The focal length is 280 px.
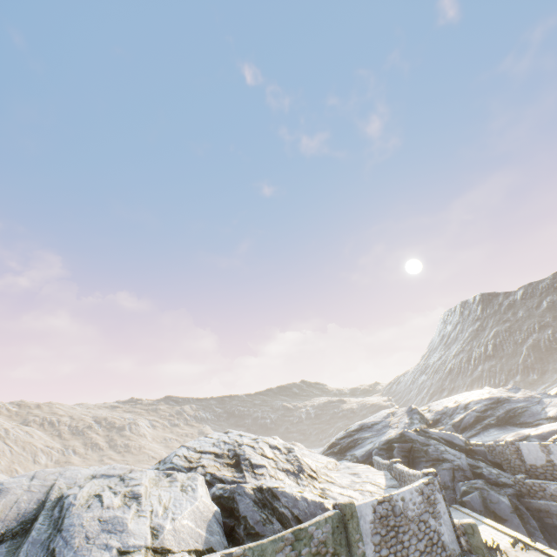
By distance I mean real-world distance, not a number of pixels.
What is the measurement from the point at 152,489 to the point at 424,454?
66.0 feet

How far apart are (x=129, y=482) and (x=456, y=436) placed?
2448cm

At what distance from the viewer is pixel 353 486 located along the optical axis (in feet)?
58.2

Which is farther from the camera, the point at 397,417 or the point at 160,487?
the point at 397,417

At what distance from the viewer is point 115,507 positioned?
9758 mm

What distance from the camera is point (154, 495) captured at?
36.0 ft

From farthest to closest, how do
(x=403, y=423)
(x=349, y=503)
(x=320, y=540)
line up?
(x=403, y=423), (x=349, y=503), (x=320, y=540)

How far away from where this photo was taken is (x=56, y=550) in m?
8.06

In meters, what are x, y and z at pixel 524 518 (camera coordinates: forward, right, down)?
(17.23, 15.21, 14.84)

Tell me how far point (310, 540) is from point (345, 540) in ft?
5.18

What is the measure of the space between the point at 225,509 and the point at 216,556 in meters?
5.01

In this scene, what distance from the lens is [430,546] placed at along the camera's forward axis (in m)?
11.7

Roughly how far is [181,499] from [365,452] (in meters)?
20.6

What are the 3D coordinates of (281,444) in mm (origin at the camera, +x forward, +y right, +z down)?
(22250, 243, 13246)

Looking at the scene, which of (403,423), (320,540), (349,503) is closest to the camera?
(320,540)

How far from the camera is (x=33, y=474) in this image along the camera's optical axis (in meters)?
12.0

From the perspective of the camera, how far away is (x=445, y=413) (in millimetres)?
32281

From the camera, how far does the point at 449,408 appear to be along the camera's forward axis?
32656 millimetres

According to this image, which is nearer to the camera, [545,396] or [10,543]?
[10,543]

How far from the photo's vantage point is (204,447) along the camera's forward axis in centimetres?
1952

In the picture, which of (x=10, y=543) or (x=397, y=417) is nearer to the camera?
(x=10, y=543)

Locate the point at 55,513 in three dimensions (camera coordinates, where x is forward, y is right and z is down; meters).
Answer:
(9.66, -7.75, 8.17)

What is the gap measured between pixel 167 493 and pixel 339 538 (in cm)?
688
